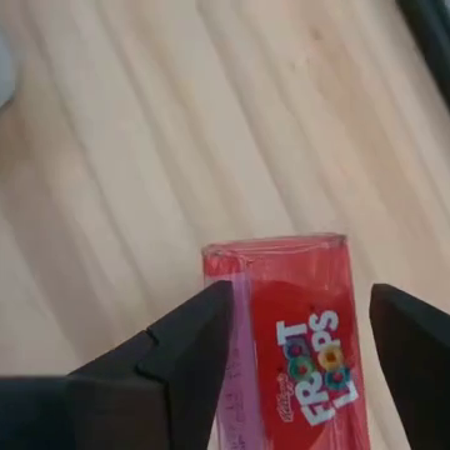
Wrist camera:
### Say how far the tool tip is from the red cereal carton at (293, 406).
0.029 meters

